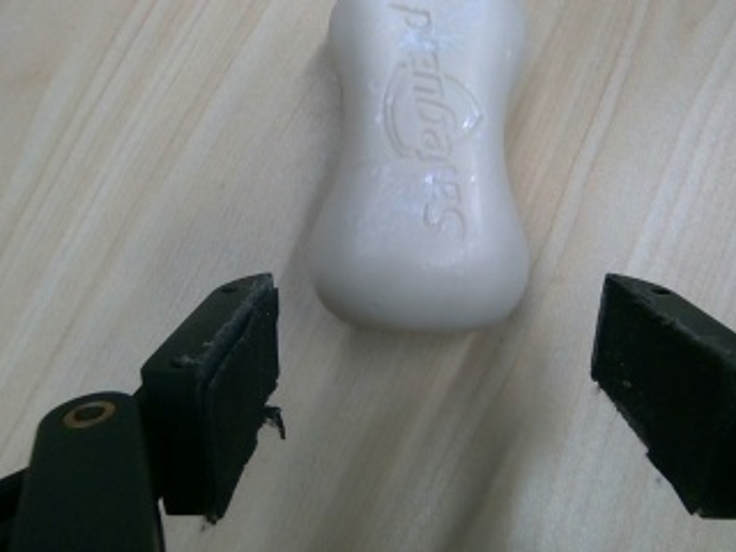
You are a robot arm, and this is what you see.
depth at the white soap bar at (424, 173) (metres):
0.110
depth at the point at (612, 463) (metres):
0.127
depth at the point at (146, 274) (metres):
0.144
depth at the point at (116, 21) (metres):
0.158
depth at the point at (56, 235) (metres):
0.147
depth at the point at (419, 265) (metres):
0.108
